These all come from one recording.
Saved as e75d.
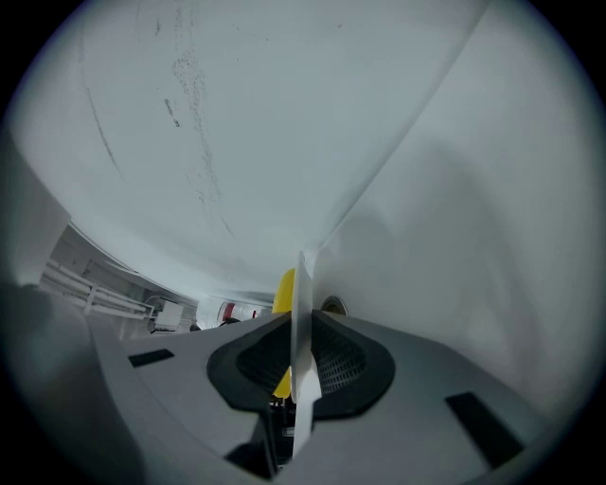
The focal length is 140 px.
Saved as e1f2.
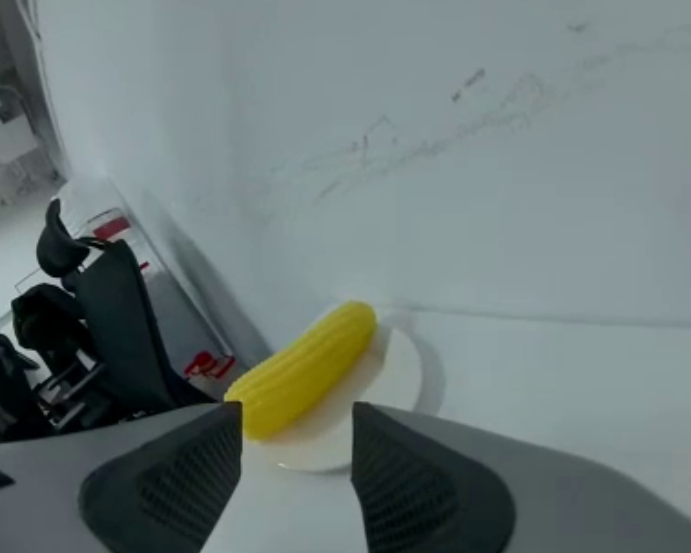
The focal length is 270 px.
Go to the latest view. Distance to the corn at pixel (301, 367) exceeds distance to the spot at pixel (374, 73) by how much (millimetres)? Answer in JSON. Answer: {"answer_mm": 45}
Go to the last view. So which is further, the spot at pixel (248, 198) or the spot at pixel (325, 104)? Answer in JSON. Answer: {"answer": "spot at pixel (248, 198)"}
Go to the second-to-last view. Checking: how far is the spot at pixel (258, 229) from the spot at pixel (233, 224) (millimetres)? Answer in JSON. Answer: {"answer_mm": 36}
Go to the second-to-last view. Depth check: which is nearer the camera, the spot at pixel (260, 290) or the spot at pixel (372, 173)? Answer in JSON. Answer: {"answer": "spot at pixel (372, 173)"}
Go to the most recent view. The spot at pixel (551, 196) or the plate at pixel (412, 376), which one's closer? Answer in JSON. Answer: {"answer": "spot at pixel (551, 196)"}
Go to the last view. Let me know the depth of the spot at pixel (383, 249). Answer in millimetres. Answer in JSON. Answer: {"answer_mm": 274}
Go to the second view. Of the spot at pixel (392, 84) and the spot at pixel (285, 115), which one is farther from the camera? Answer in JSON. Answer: {"answer": "spot at pixel (285, 115)"}
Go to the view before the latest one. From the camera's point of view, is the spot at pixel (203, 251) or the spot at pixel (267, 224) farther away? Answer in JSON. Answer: {"answer": "spot at pixel (203, 251)"}
